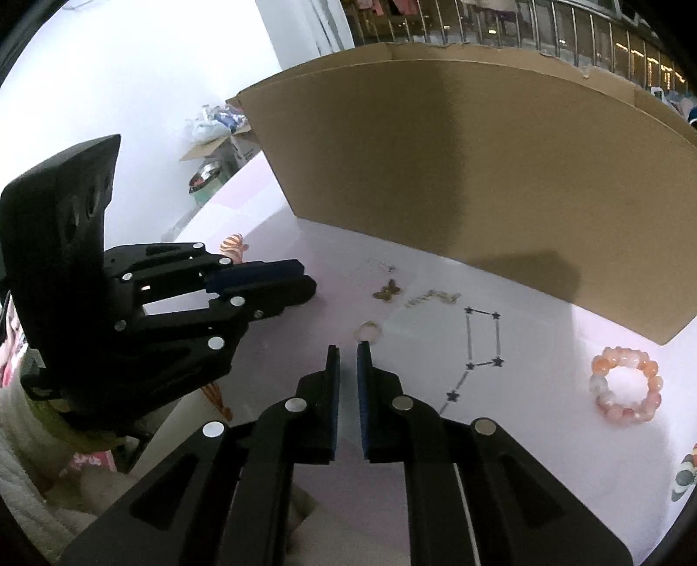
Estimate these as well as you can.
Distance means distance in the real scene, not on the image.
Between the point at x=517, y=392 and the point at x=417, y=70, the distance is 14 centimeters.
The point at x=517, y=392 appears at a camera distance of 10 centimeters.
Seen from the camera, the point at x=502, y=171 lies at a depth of 9 centimeters.
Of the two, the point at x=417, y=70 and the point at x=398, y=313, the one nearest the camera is the point at x=417, y=70.
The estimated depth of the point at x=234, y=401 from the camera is 14 centimeters.
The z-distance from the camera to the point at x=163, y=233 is 129 centimeters.
